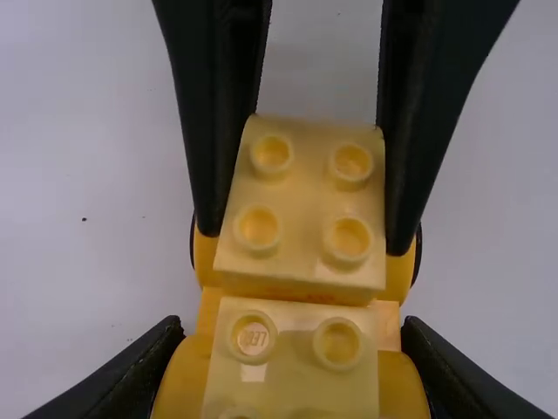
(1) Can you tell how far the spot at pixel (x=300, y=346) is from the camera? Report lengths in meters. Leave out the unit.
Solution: 0.065
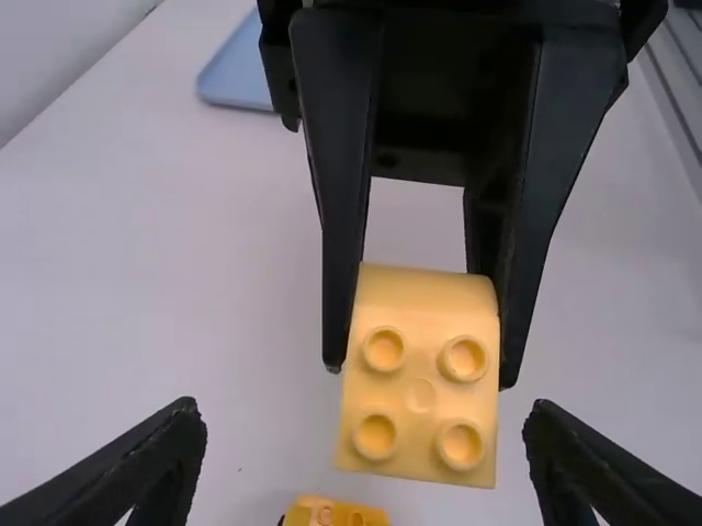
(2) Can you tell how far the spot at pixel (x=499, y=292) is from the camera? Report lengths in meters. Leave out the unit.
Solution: 0.094
